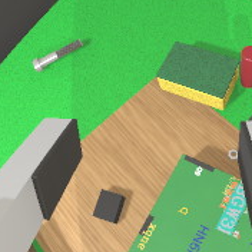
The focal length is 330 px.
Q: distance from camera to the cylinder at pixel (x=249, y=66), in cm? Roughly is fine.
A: ~42 cm.
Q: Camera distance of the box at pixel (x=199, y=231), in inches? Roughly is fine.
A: ~14 in.
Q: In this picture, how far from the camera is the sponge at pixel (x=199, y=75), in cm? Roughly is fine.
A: ~46 cm.
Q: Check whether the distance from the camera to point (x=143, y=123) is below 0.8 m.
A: Yes.
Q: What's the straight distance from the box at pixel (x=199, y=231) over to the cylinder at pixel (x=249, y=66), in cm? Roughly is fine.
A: ~23 cm.
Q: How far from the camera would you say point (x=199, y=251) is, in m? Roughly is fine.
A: ~0.36 m.
